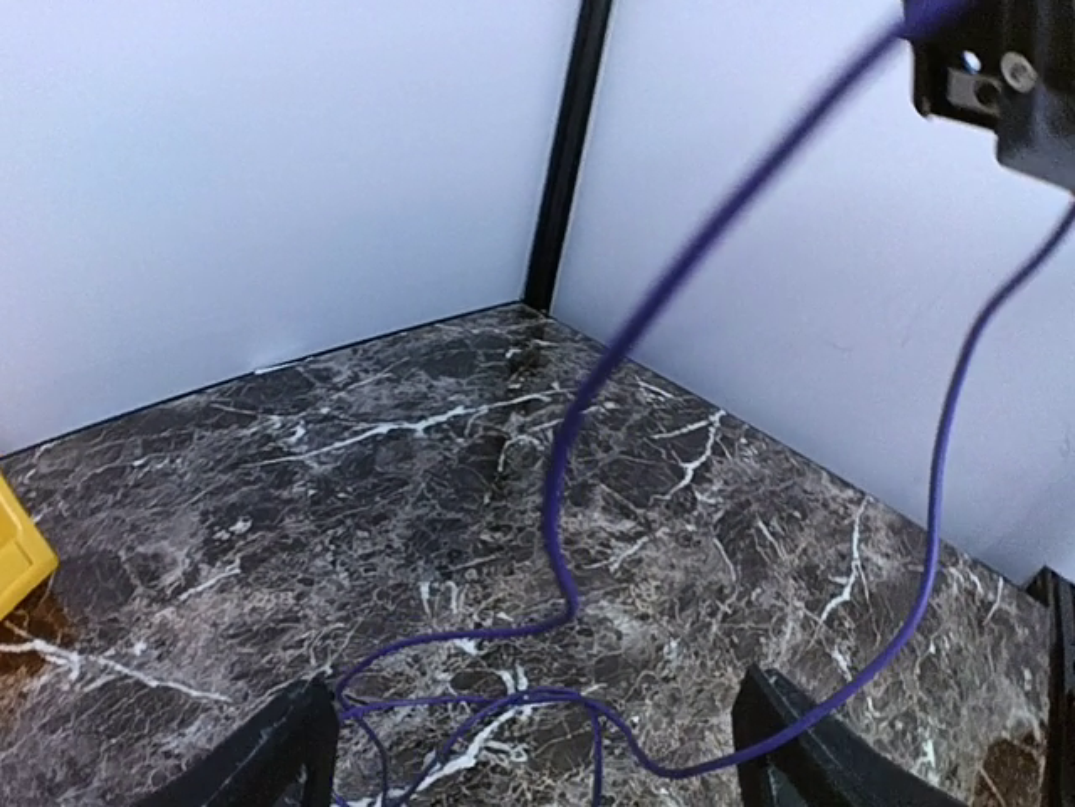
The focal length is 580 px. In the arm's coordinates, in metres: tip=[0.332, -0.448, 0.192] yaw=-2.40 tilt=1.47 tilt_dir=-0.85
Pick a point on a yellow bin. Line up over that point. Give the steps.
Yellow bin: pixel (36, 567)
Where the gripper would land: below the image
Offset right in the image ≈ -0.249 m
Offset up in the image ≈ 0.099 m
Image right, in the arm's axes = (cos(yaw), sin(yaw)) = (cos(-2.40), sin(-2.40)) = (-0.737, -0.675)
Image up, in the arm's axes = (-sin(yaw), cos(yaw)) = (0.675, -0.737)
Move = offset right * image right + offset up * image up = -0.249 * (-0.737, -0.675) + 0.099 * (0.675, -0.737) = (0.250, 0.095) m
Goal = tip + move = (0.332, -0.448) + (0.250, 0.095) = (0.582, -0.353) m
Distance to move = sqrt(0.250^2 + 0.095^2) = 0.267 m
Lined up before the move (within 0.02 m)? 0.267 >= 0.02, so no
